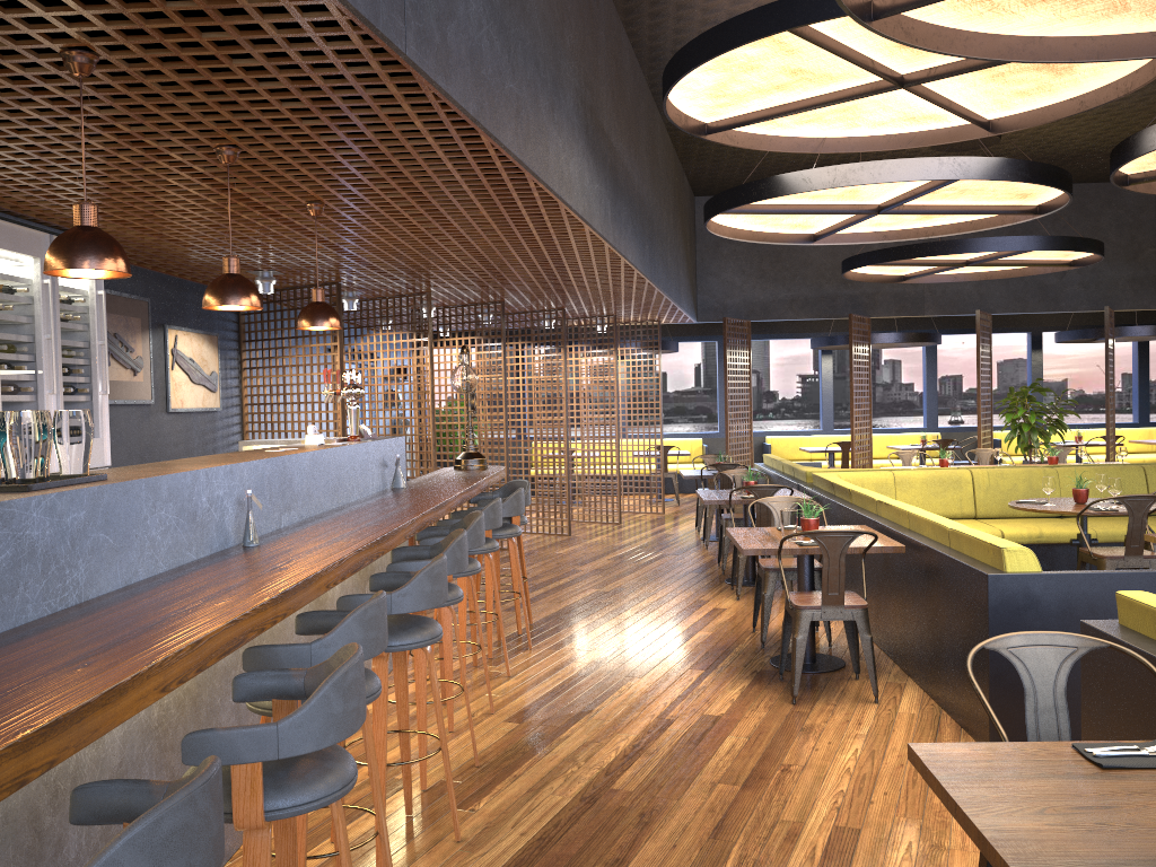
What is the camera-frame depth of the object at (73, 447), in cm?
288.5
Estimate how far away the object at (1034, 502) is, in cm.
745.3
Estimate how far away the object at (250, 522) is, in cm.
368.3
